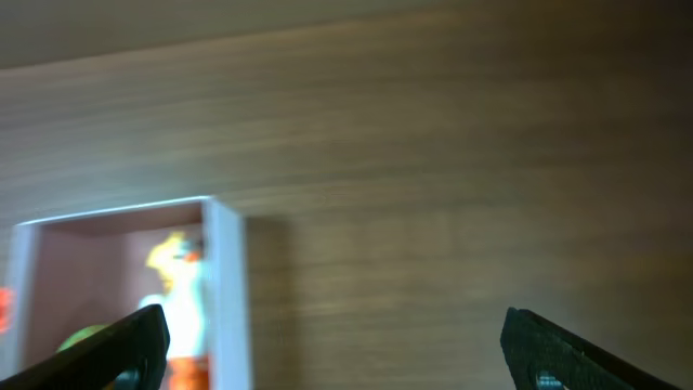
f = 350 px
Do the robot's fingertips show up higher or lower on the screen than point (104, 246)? The robot's fingertips are lower in the camera image.
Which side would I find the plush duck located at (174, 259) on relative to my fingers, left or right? Looks like left.
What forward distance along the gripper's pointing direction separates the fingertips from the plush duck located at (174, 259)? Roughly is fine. Close to 23 centimeters.
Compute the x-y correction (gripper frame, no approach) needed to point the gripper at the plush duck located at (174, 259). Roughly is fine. It's 18 centimeters left and 14 centimeters down.
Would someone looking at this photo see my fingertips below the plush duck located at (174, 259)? Yes.
